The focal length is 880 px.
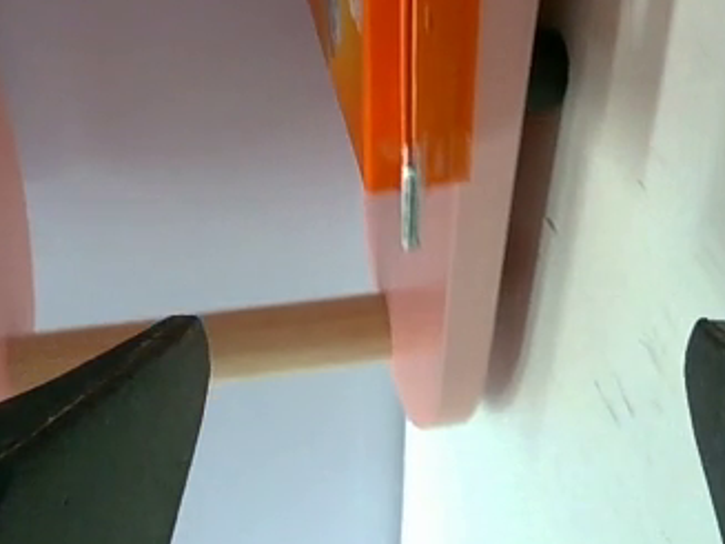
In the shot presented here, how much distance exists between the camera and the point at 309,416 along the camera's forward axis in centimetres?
55.3

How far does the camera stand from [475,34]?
0.173 m

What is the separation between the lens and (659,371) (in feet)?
0.598

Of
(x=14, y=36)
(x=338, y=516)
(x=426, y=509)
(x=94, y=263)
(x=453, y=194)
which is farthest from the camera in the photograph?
(x=338, y=516)

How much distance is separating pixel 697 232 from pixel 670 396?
0.039m

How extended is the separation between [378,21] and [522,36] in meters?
0.048

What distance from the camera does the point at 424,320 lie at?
0.299m

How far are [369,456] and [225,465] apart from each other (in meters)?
0.093

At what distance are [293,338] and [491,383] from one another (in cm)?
9.0

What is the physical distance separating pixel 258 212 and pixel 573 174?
0.827ft

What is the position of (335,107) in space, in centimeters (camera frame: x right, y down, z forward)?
(-1.2, -7.7, 41.0)

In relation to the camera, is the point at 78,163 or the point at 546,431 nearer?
the point at 546,431

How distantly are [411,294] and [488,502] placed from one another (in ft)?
0.318

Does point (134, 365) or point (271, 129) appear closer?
point (134, 365)

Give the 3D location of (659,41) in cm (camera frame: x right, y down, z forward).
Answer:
(5.8, -4.5, 16.3)

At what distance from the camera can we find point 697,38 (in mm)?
150

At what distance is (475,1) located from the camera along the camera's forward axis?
0.168 metres

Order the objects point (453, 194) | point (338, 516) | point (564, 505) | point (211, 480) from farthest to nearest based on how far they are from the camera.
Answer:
point (338, 516) > point (211, 480) > point (564, 505) > point (453, 194)

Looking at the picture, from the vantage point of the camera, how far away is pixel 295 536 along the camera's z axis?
0.633m

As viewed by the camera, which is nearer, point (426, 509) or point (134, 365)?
point (134, 365)

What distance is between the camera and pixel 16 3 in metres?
0.355

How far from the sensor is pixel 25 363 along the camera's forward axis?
0.352 metres

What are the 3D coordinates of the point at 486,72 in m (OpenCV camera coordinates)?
(0.030, -0.048, 0.205)
